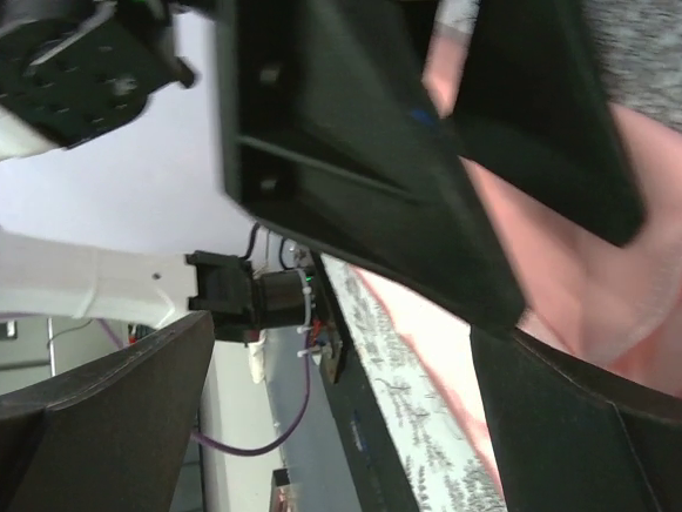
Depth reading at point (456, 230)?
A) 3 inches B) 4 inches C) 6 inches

B

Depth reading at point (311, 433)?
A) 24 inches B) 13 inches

A

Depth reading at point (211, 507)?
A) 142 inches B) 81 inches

B

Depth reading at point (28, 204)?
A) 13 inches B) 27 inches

B

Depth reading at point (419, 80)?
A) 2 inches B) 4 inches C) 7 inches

B

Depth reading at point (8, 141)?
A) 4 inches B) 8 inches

B

